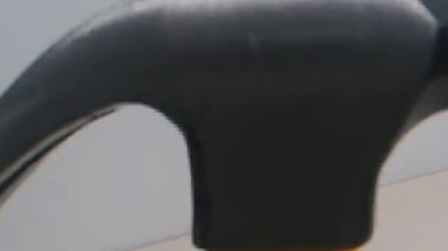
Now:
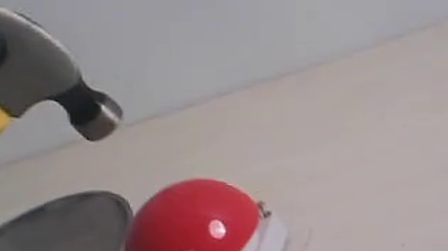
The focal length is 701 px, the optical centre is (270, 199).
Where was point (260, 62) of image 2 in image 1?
hidden
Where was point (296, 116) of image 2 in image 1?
out of view
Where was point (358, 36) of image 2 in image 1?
hidden
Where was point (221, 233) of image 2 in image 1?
out of view
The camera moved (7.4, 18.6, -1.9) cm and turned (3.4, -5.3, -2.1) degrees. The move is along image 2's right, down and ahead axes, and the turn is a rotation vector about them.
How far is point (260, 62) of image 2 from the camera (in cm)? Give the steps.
Match in image 1: hidden, so can't triangulate
Estimated depth ≈ 71.9 cm
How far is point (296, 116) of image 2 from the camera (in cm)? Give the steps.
Match in image 1: out of view, so can't triangulate
Estimated depth ≈ 63.4 cm
